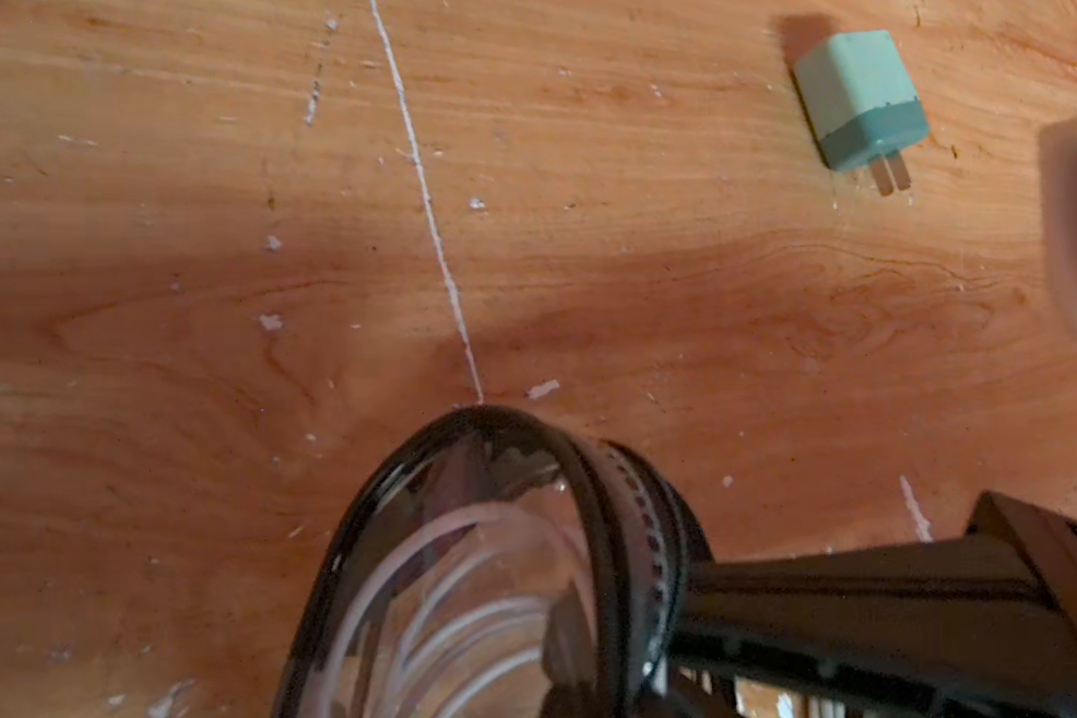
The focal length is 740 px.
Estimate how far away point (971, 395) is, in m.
0.311
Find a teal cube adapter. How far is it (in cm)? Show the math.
Pixel: (861, 98)
Endpoints: (839, 34), (891, 189)
Span in pixels = sqrt((891 - 839)^2 + (189 - 34)^2) = 163 px
Physical span: about 6.3 cm
Distance = focal length * physical span / span in pixels = 740 * 6.3 / 163 = 28.6 cm
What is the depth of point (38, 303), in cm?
14.9
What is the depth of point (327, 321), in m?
0.178
